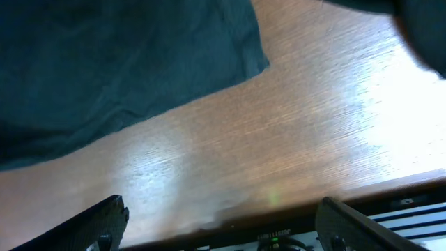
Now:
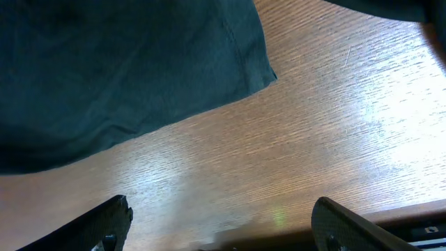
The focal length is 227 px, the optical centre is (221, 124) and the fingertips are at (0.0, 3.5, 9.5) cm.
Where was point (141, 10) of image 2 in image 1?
[150, 4]
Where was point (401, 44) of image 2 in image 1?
[375, 35]
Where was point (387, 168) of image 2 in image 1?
[368, 146]
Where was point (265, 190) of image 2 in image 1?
[261, 169]
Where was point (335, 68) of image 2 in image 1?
[320, 56]
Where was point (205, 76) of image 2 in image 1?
[207, 63]
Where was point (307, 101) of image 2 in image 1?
[297, 85]
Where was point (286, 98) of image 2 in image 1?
[278, 83]
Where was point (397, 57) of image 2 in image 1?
[373, 46]
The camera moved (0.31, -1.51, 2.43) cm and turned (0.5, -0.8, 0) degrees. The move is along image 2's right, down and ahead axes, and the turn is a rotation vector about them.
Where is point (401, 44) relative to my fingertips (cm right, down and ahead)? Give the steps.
Match in image 1: (375, 35)
Lens distortion: small
Without the rotation = (375, 35) rotated by (-0.5, 0.8, 0) degrees = (379, 36)
Shift in x = 379 - 401 = -22 px
Pixels from centre = 379 - 221 = 158 px
Depth = (focal length * move right - pixels from centre * move ahead) / shift = (227 * 0.31 - 158 * 2.43) / (-22) = (70.37 - 383.94) / (-22) = -313.57 / (-22) = 14.3 cm
Right of the camera: about 11.5 cm
Down from the camera: about -5.1 cm
From the fingertips = (right, down, depth) - fingertips = (11.5, -5.1, 14.3) - (0.0, 3.5, 9.5) = (11.5, -8.6, 4.8) cm
Between the fingers? no
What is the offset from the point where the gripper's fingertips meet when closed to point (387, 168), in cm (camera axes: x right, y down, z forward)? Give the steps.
Match in image 1: (368, 146)
Lens distortion: small
Without the rotation = (368, 146) rotated by (-0.5, 0.8, 0) degrees = (373, 148)
Shift in y = 148 - 168 = -20 px
Pixels from centre = 148 - 124 = 24 px
Depth = (focal length * move down - pixels from centre * move ahead) / shift = (227 * (-1.51) - 24 * 2.43) / (-20) = (-342.77 - 58.32) / (-20) = -401.09 / (-20) = 20.1 cm
Right of the camera: about 15.0 cm
Down from the camera: about 3.9 cm
From the fingertips = (right, down, depth) - fingertips = (15.0, 3.9, 20.1) - (0.0, 3.5, 9.5) = (15.0, 0.4, 10.6) cm
Between the fingers? no
